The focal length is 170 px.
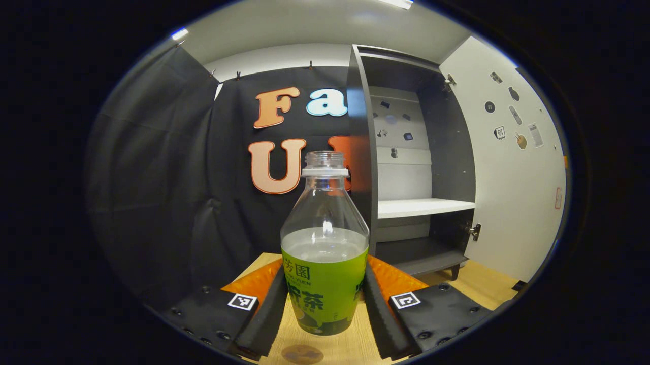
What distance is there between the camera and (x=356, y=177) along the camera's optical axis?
0.551m

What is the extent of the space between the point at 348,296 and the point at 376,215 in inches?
10.36

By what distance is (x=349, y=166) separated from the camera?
729mm

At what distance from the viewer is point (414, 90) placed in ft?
2.034

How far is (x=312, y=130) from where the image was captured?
0.803m

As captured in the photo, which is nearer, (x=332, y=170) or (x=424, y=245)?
(x=332, y=170)

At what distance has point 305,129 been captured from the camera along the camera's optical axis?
31.71 inches

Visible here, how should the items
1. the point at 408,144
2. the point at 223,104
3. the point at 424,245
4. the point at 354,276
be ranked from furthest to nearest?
the point at 223,104
the point at 408,144
the point at 424,245
the point at 354,276

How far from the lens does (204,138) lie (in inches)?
29.08

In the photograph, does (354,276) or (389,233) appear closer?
(354,276)

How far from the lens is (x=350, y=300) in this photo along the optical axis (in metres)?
0.093

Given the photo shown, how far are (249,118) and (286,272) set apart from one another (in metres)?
0.980

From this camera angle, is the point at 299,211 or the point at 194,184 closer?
the point at 299,211

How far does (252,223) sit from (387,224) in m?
0.707

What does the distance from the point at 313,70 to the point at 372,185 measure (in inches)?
41.14

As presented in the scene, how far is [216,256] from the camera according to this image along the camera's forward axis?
0.677 metres

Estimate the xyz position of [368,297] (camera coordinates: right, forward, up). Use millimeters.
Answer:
(31, 81, -89)

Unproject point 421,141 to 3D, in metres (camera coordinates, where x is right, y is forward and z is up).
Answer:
(0.447, 0.625, 0.220)

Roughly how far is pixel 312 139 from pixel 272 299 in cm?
80.0

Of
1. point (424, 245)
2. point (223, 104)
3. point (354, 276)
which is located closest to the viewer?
point (354, 276)

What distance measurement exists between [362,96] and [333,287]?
445mm

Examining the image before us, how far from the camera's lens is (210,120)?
77.4 cm

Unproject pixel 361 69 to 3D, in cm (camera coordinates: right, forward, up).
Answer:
(10.8, 34.8, 37.1)
